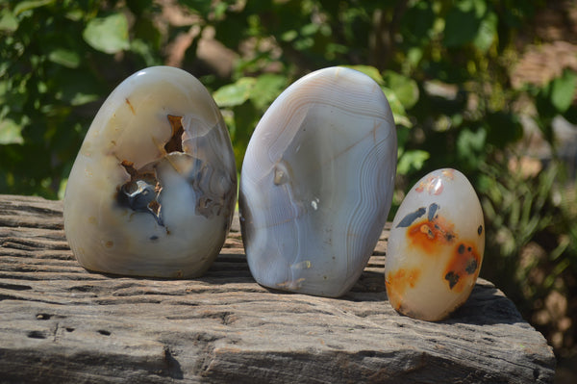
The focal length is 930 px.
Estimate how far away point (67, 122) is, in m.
0.93
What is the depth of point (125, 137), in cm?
65.2
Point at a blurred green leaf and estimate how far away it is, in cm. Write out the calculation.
Location: (108, 34)
Opposite edges: (83, 35), (127, 33)
Apparent size = √((127 − 83)² + (35 − 33)²) = 44 px
Actual size ≈ 4.0 cm
Distance = focal length × actual size ÷ apparent size = 930 × 4.0 ÷ 44 = 84.5 cm
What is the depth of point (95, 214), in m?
0.65
